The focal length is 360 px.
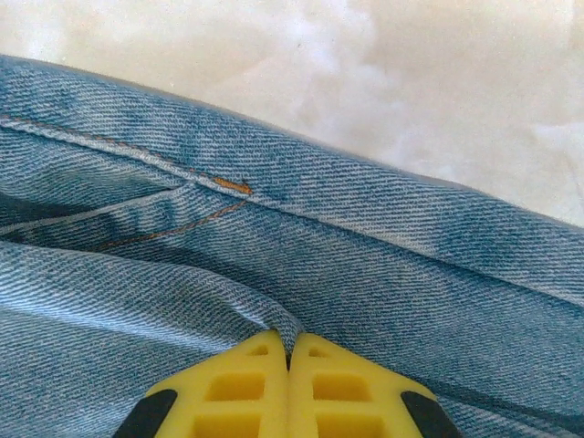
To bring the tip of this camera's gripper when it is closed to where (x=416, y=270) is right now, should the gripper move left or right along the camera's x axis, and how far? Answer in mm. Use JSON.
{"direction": "right", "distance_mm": 33}

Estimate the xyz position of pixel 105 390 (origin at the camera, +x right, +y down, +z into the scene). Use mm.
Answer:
(-49, 46, 97)

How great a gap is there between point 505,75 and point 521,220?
36 mm

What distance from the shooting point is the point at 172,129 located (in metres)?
0.09

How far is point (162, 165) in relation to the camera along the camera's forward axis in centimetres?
8.9

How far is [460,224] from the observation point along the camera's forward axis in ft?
0.29

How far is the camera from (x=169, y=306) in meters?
0.09

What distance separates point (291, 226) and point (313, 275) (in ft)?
0.04

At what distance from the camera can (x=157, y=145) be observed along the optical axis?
0.290 feet

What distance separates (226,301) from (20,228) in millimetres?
57

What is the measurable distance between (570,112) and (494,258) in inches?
1.56

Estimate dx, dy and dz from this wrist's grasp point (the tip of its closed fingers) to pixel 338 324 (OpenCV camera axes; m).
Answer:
(0.013, -0.007, 0.000)

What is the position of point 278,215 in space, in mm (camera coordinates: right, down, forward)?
(-2, -2, 91)

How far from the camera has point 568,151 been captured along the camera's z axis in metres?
0.09

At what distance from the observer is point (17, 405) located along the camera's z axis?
0.321 ft

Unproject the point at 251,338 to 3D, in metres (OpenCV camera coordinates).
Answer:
(-0.008, 0.028, 0.086)

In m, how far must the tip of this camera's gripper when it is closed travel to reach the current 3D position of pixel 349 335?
0.02

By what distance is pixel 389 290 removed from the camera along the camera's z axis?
0.305 feet

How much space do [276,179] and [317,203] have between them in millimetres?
12

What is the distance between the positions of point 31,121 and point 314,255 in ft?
0.26

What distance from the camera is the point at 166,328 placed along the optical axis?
89mm
